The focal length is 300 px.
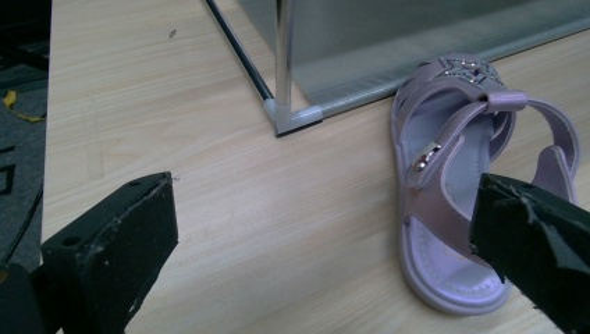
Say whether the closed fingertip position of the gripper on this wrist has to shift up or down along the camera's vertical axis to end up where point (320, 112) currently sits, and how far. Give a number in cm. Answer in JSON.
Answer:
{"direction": "up", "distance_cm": 4.8}

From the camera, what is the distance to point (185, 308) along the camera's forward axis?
0.155m

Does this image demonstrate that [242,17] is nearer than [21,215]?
Yes

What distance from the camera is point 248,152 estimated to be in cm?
21.4

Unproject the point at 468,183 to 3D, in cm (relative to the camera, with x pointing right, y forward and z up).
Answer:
(10.8, 18.8, -1.0)

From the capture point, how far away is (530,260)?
69mm

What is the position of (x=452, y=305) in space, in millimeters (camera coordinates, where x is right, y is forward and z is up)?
(78, 149, -69)

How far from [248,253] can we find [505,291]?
0.137 meters

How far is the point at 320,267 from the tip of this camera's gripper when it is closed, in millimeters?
72

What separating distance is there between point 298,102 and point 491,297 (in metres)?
0.178

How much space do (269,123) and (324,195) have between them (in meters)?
0.074

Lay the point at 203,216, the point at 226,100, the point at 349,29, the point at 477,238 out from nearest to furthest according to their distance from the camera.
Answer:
the point at 477,238
the point at 203,216
the point at 226,100
the point at 349,29

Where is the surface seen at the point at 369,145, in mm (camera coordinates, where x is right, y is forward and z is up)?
(53, 217, 16)

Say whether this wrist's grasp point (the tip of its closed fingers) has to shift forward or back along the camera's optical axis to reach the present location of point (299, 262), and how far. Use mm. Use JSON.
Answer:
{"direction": "forward", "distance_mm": 55}

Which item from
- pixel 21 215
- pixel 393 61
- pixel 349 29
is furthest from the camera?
pixel 21 215

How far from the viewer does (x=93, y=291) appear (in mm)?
58

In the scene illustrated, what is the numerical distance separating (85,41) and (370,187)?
0.998ft

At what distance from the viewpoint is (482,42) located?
0.927 feet

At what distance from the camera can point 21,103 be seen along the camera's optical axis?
1.122m

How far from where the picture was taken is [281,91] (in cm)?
19.3

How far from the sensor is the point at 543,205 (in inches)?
2.69

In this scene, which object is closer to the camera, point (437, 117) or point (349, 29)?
point (437, 117)

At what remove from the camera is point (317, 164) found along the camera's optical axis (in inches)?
8.17

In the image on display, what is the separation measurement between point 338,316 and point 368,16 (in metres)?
0.288

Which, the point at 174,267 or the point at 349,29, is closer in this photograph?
the point at 174,267

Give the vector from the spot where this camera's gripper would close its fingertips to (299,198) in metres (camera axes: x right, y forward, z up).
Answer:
(-0.007, 0.079, -0.012)

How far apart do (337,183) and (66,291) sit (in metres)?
0.160
